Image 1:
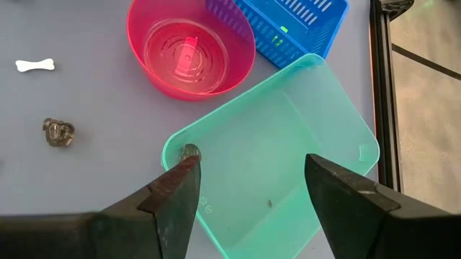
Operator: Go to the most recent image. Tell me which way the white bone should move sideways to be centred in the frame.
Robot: right
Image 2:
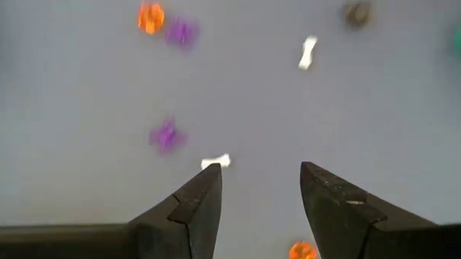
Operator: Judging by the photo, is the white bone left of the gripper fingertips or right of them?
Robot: right
